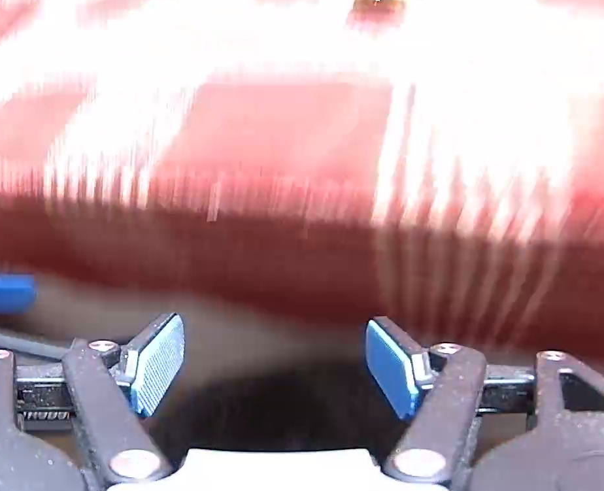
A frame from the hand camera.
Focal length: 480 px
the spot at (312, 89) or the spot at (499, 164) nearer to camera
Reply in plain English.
The spot at (499, 164), it seems.
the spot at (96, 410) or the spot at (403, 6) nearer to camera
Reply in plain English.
The spot at (96, 410), it seems.
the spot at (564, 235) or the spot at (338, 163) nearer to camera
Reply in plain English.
The spot at (564, 235), it seems.
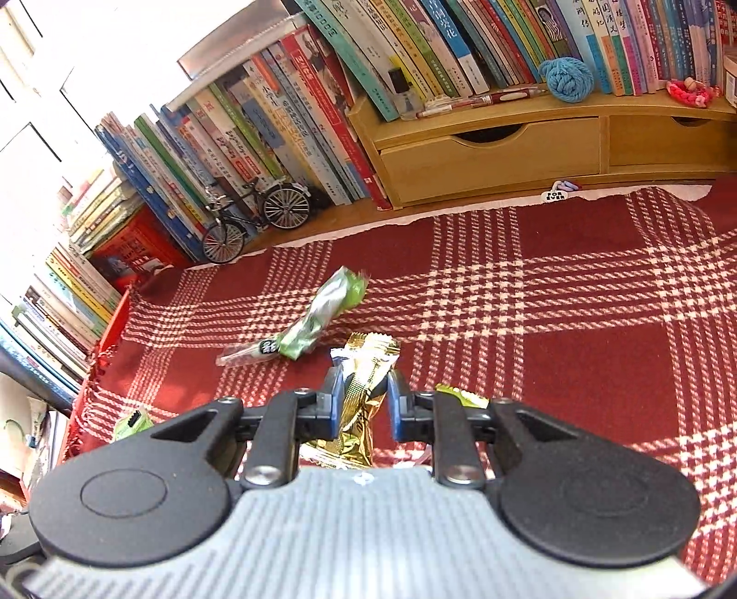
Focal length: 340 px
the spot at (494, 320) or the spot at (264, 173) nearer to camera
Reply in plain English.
The spot at (494, 320), it seems.
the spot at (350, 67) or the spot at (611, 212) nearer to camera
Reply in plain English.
The spot at (611, 212), it seems.
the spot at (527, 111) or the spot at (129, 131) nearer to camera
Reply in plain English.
The spot at (527, 111), it seems.
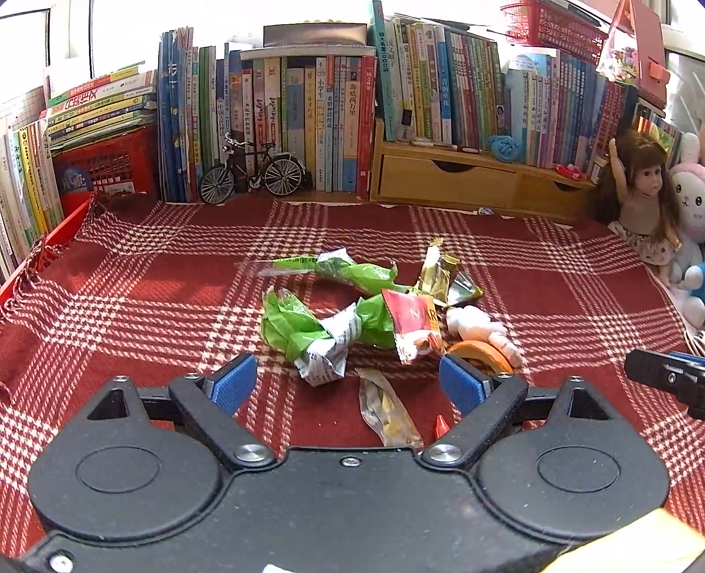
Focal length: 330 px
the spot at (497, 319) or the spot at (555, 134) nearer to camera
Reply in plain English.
The spot at (497, 319), it seems.
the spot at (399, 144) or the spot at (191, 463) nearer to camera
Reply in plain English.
The spot at (191, 463), it seems.
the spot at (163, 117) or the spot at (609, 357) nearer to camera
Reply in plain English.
The spot at (609, 357), it seems.
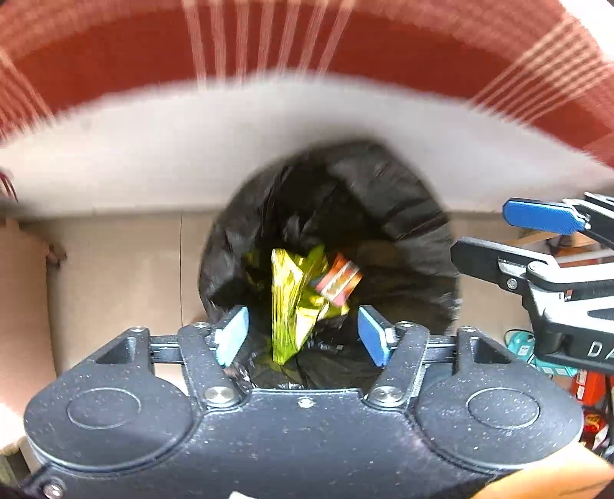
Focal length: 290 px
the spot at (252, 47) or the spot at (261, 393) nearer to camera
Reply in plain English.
The spot at (261, 393), it seems.
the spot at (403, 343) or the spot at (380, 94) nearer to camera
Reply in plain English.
The spot at (403, 343), it seems.
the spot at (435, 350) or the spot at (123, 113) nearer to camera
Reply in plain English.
The spot at (435, 350), it seems.
